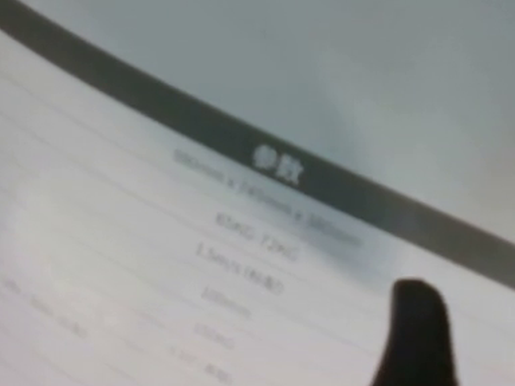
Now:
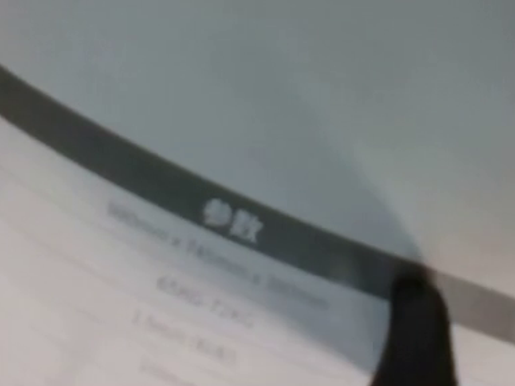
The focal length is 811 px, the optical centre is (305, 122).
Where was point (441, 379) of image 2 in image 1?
on the gripper
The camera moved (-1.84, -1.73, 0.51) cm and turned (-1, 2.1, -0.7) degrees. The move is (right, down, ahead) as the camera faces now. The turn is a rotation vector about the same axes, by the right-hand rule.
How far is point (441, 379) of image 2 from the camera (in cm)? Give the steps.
Same point in image 1: it moves with the camera, so can't triangulate
Depth ≈ 8.8 cm
